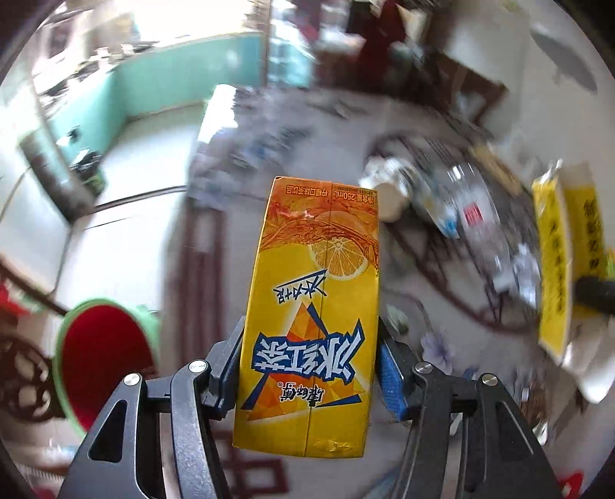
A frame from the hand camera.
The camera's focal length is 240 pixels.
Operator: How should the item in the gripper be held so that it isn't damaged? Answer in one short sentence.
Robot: Hold it gently but firmly by its sides so the carton isn't crushed.
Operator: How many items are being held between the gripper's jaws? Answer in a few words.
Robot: Just one.
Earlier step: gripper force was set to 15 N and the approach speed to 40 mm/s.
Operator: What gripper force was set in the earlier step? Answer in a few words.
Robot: 15 N
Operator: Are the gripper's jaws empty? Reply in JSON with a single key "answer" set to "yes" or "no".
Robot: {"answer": "no"}
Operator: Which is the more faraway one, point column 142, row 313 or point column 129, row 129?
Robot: point column 129, row 129
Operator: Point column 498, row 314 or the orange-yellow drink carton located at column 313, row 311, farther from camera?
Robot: point column 498, row 314
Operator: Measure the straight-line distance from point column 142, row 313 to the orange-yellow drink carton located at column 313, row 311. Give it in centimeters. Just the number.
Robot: 28.7
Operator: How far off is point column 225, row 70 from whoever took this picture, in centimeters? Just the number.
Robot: 163.7
